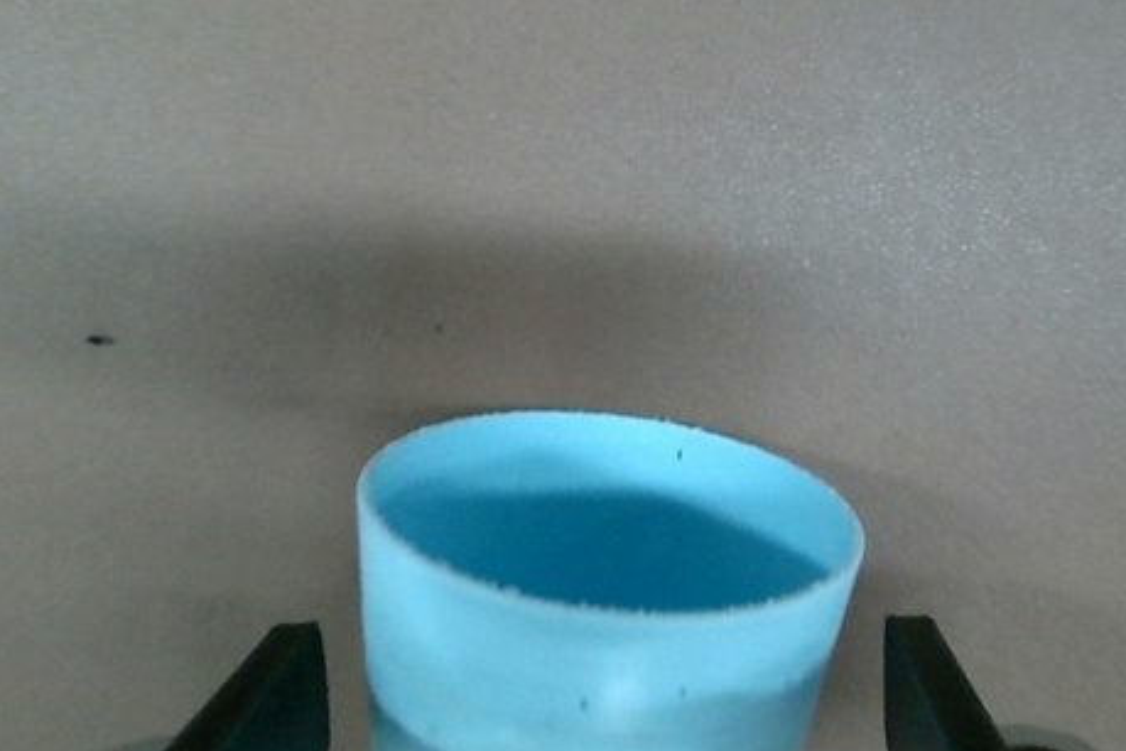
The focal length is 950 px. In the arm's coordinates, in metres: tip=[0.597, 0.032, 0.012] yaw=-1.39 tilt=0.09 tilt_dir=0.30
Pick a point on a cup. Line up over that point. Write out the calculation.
Cup: at (602, 683)
Going straight down, the gripper lands at: (606, 639)
Offset right in the image ≈ 0.003 m
Offset up in the image ≈ 0.013 m (measured parallel to the ground, though from here the point appears below the landing spot)
Image right, in the arm's axes = (cos(yaw), sin(yaw)) = (cos(-1.39), sin(-1.39)) = (0.180, -0.984)
Image up, in the arm's axes = (-sin(yaw), cos(yaw)) = (0.984, 0.180)
Move = offset right · image right + offset up · image up = 0.003 · (0.180, -0.984) + 0.013 · (0.984, 0.180) = (0.013, -0.001) m
Target = tip + move = (0.597, 0.032) + (0.013, -0.001) = (0.610, 0.031) m
Length of the move = √(0.013² + (-0.001)²) = 0.013 m
Lined up already (within 0.02 m)? 0.013 < 0.02, so yes
